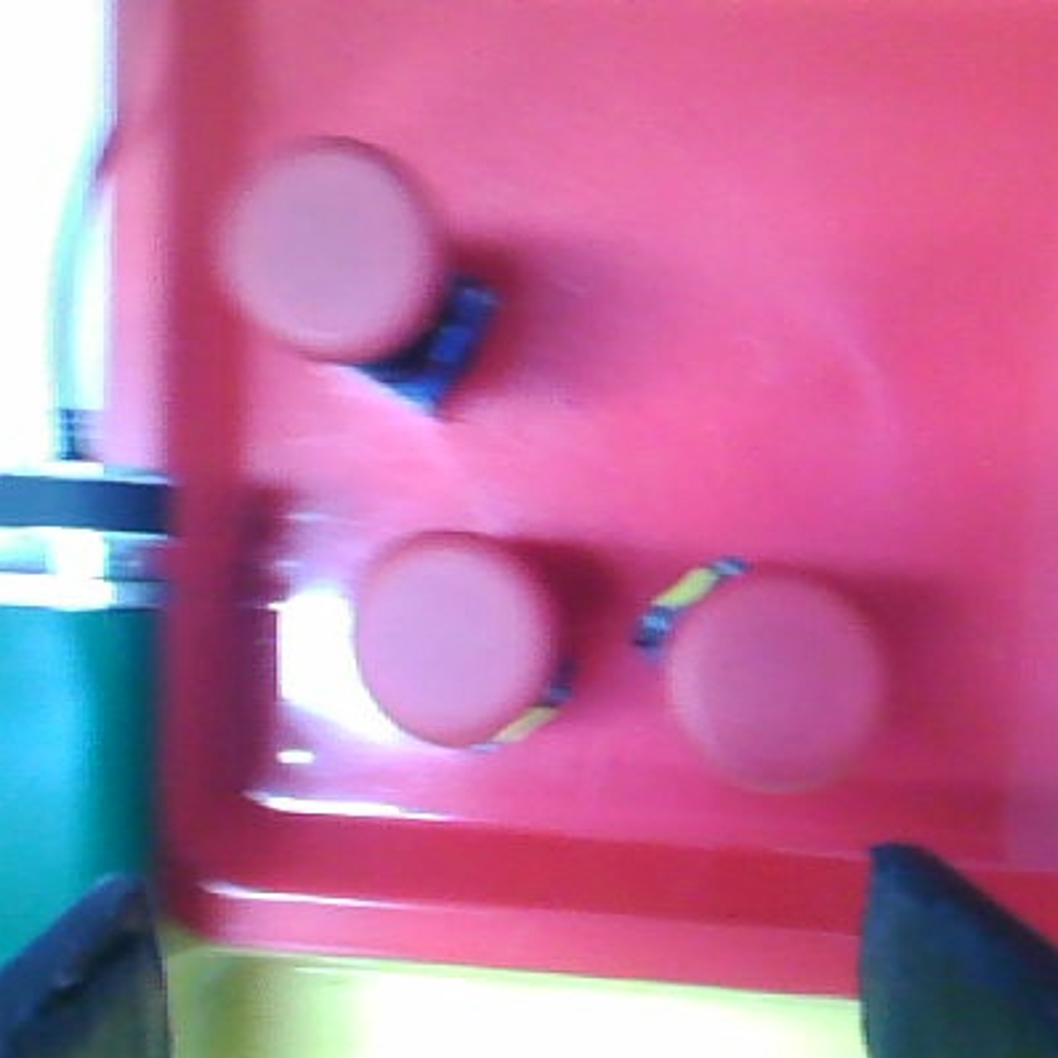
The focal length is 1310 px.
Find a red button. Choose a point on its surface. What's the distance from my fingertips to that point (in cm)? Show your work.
Where the fingertips would meet: pixel (532, 966), depth ≈ 11.7 cm
Red button: pixel (333, 240), depth ≈ 22.3 cm
Ahead = object depth - fingertip depth = 22.3 - 11.7 = 10.6 cm
Right of the fingertips ≈ -3.1 cm
Down from the fingertips ≈ -9.4 cm
Total distance = √(ahead² + right² + down²) = √(10.6² + (-3.1)² + (-9.4)²) = 14.5 cm
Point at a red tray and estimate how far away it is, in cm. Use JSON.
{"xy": [947, 307], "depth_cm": 29.5}
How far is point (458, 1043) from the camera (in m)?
0.304
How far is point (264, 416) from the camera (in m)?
0.302
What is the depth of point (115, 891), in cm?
10.7
